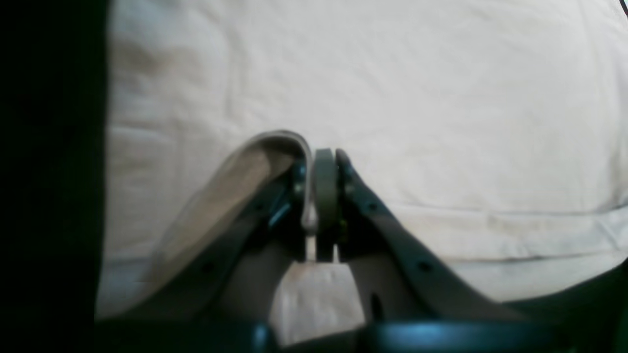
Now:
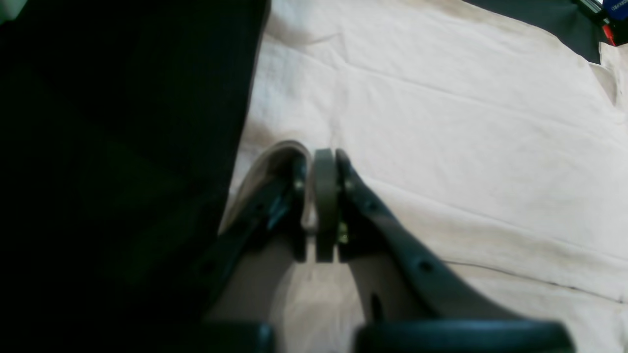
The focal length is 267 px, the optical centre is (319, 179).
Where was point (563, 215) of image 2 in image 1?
[515, 102]
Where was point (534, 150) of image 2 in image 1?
[485, 35]
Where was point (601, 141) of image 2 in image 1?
[560, 18]
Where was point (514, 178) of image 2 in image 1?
[463, 69]
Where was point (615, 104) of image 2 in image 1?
out of view
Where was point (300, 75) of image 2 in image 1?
out of view
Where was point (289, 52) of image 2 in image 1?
out of view
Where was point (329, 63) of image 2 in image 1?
out of view
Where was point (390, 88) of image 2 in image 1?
out of view
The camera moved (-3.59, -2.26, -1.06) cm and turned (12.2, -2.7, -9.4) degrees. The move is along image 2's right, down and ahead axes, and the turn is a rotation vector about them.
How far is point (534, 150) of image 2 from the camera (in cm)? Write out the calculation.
Match in image 1: (485, 35)
Lens distortion: small
Corrected for the turn = (485, 35) rotated by (-12.2, 2.7, 9.4) degrees = (505, 126)
Parallax in x = 505 - 534 = -29 px
Pixels from centre = 505 - 319 = 186 px
Depth = (focal length * move right - pixels from centre * move ahead) / parallax = (267 * (-3.59) - 186 * (-1.06)) / (-29) = (-958.53 - (-197.16)) / (-29) = -761.37 / (-29) = 26.3 cm
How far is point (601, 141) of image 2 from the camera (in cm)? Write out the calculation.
Match in image 1: (560, 18)
Lens distortion: too large to triangulate
Depth: about 29.8 cm
